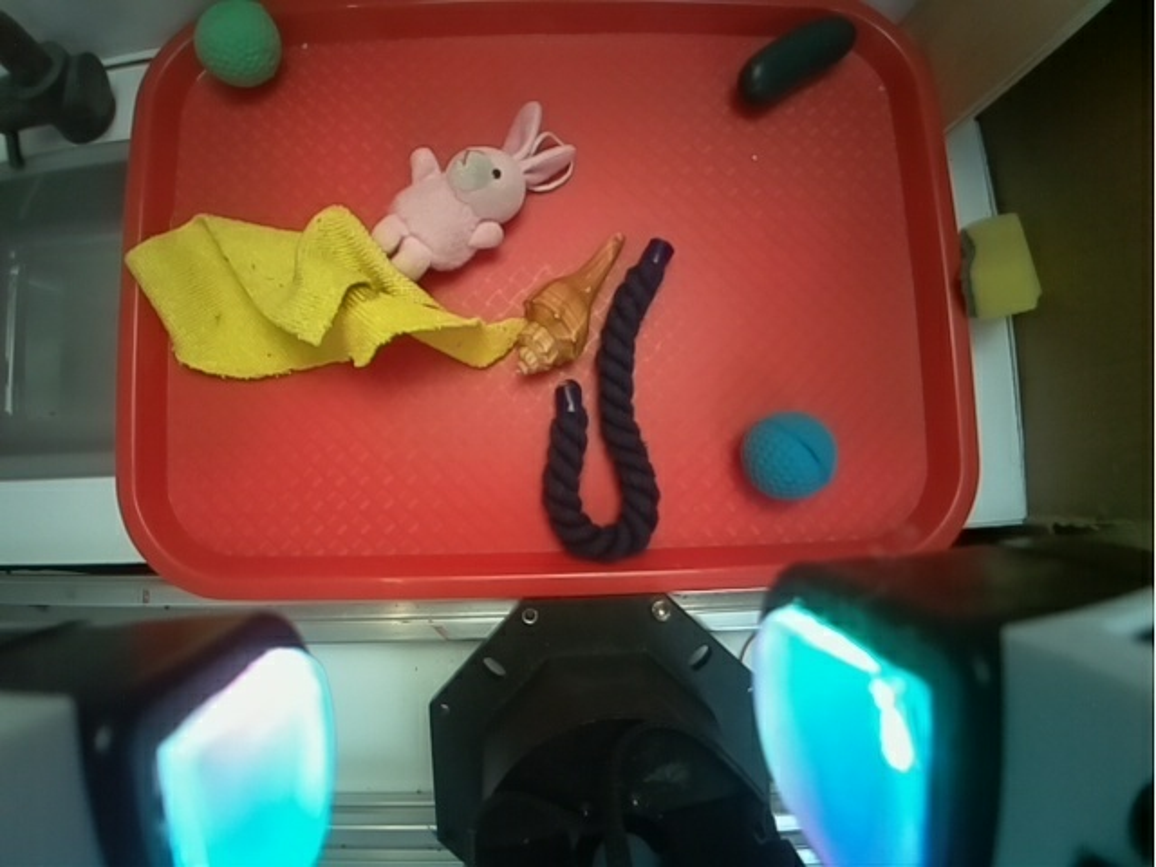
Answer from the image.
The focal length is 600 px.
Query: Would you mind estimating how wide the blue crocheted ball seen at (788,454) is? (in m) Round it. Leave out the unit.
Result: 0.04
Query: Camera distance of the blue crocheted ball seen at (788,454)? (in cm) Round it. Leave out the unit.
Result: 27
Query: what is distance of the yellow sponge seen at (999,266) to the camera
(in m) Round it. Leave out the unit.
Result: 0.27
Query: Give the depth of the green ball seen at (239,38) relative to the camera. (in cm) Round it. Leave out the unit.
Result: 27
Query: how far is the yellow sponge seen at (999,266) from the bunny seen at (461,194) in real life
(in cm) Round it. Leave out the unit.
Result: 26
